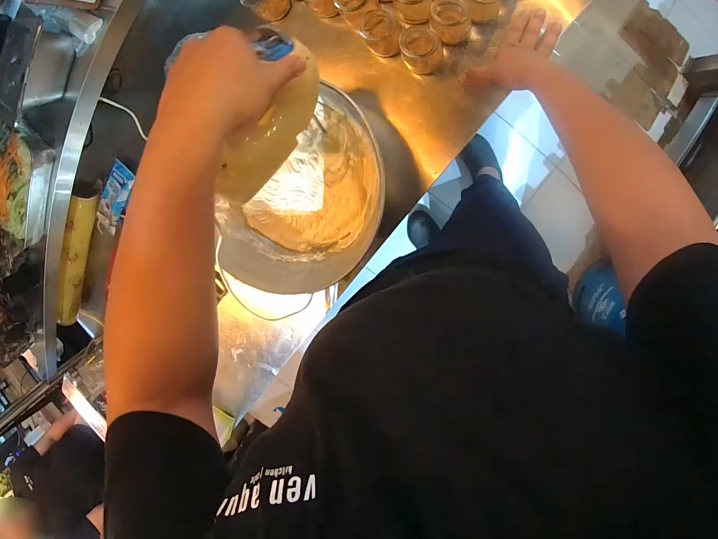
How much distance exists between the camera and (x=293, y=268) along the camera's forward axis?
0.569 metres

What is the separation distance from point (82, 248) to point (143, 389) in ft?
2.387

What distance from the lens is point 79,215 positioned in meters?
0.661

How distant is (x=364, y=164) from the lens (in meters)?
0.520

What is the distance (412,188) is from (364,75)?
0.205 metres

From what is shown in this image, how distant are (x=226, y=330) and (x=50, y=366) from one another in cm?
55.1

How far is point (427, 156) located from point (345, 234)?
181 mm

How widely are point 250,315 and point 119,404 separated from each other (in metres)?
0.460

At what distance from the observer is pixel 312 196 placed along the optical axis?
1.782 feet

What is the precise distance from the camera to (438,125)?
51.2 centimetres

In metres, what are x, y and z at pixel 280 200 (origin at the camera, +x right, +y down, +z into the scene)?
(-0.129, -0.114, 0.567)

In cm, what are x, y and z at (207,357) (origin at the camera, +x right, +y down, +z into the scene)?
(-14.2, 7.9, 30.1)

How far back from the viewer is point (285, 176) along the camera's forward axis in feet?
1.799

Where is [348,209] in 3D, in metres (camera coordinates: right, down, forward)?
(-0.017, -0.091, 0.537)

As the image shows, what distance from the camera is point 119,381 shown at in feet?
0.792

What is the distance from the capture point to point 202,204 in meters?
0.264

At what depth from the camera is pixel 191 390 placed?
11.09 inches

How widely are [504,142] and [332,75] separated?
0.866 m
